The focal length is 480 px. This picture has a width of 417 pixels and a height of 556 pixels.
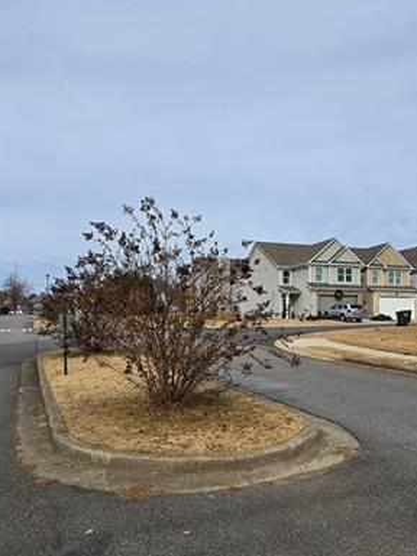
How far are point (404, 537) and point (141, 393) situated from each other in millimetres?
4856

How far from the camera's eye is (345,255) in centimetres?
4871

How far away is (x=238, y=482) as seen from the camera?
4.28 meters

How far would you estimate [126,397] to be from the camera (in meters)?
7.22

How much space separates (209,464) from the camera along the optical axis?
451cm

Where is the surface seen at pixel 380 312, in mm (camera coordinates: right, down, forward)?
(17753, 3761, 48787)

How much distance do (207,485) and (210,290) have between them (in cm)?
248

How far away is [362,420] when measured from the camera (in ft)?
22.0

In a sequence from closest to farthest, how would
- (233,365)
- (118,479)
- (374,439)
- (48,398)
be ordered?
(118,479), (374,439), (48,398), (233,365)

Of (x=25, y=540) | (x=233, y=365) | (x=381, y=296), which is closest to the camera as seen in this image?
(x=25, y=540)

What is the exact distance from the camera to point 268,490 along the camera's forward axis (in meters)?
4.15

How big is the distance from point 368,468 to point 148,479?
7.30ft

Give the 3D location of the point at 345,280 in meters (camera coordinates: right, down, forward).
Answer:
(13.95, 0.48, 48.37)

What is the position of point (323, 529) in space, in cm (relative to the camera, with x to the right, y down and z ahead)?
(86, 189, 341)

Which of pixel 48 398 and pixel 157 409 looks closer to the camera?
pixel 157 409

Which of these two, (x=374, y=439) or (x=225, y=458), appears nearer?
(x=225, y=458)

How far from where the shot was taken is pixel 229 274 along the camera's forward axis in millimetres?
6100

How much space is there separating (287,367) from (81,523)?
971 cm

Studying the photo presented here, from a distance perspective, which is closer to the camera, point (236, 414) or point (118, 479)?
point (118, 479)

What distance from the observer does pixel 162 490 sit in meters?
4.11

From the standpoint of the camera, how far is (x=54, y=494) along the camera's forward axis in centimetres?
410

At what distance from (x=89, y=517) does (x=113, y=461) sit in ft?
3.27

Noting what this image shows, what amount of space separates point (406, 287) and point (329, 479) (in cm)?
4991
